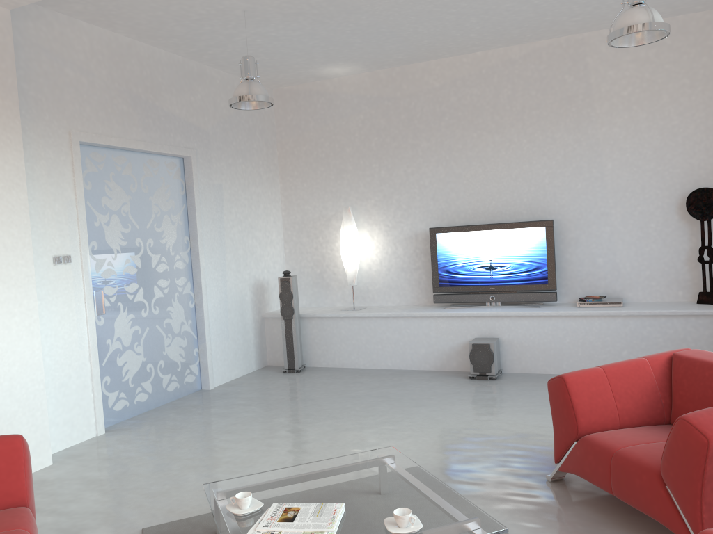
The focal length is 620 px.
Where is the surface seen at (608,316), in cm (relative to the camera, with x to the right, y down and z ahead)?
(246, 49, 602)

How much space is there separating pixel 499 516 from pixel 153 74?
5.00 metres

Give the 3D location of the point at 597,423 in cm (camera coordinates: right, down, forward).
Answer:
(132, 86, 338)

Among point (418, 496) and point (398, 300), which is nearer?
point (418, 496)

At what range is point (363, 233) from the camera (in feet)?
25.1

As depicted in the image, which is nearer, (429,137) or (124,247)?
(124,247)

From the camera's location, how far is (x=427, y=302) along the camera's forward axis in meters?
7.38

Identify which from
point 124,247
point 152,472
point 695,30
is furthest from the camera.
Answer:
point 695,30

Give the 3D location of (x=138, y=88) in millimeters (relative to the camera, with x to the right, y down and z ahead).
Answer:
(-2044, -1678, 5801)

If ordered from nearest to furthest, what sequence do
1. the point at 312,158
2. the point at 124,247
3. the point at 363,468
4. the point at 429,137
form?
1. the point at 363,468
2. the point at 124,247
3. the point at 429,137
4. the point at 312,158

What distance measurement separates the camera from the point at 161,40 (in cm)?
585

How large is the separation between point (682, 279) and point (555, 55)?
2.69 metres

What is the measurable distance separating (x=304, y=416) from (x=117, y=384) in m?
1.72

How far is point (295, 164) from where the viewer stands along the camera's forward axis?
313 inches

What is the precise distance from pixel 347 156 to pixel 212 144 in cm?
170

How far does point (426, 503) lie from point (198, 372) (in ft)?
13.9

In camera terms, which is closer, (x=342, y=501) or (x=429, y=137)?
(x=342, y=501)

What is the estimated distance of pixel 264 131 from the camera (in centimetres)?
780

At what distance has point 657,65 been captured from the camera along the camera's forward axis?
622cm

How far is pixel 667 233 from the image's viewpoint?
6297 millimetres

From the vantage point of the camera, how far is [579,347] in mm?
6152

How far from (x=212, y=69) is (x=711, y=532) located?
21.3ft

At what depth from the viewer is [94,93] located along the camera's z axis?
209 inches
